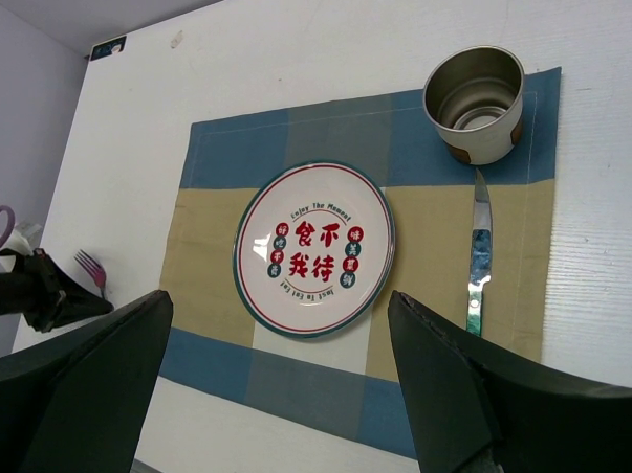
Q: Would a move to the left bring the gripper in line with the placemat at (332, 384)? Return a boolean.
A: false
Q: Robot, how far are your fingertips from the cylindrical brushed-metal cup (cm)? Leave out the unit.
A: 34.0
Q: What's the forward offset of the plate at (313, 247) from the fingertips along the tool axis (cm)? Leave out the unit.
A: 21.9
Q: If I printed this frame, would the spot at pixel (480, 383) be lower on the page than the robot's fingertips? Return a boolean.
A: true
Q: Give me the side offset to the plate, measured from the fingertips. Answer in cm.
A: 2.4 right
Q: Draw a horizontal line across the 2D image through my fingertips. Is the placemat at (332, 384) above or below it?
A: below
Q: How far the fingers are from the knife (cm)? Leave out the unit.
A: 29.4
